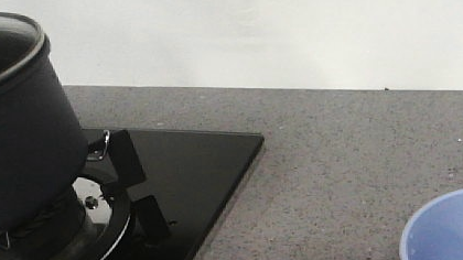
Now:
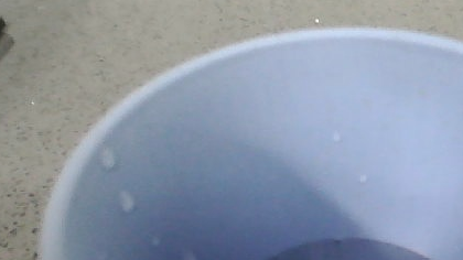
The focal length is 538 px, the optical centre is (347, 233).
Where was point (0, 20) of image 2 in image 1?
[262, 137]
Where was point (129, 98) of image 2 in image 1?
[414, 214]
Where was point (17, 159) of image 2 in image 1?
[285, 224]
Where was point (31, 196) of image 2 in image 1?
[297, 246]
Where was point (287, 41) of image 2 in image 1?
out of view
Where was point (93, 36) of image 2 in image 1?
[316, 148]
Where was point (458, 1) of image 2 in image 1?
out of view
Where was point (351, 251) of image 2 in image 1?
out of view
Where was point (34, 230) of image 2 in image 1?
out of view
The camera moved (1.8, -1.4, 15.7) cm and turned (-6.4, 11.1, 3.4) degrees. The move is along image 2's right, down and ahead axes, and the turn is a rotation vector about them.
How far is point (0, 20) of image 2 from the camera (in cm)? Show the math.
Match in image 1: (262, 137)
Lens distortion: small
Corrected for the turn = (262, 137) rotated by (6.4, -11.1, -3.4) degrees = (138, 75)
Shift in x = 138 − 0 = 138 px
Pixels from centre = 138 − 347 = -209 px
Depth = (focal length × move right − pixels from centre × move ahead) / shift = (538 × 1.8 − (-209) × 15.7) / 138 = (968.4 − (-3281.3)) / 138 = 4249.7 / 138 = 30.8 cm
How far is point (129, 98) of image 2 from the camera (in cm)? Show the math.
Match in image 1: (414, 214)
Lens distortion: small
Corrected for the turn = (414, 214) rotated by (6.4, -11.1, -3.4) degrees = (306, 153)
Shift in x = 306 − 129 = 177 px
Pixels from centre = 306 − 347 = -41 px
Depth = (focal length × move right − pixels from centre × move ahead) / shift = (538 × 1.8 − (-41) × 15.7) / 177 = (968.4 − (-643.7)) / 177 = 1612.1 / 177 = 9.1 cm
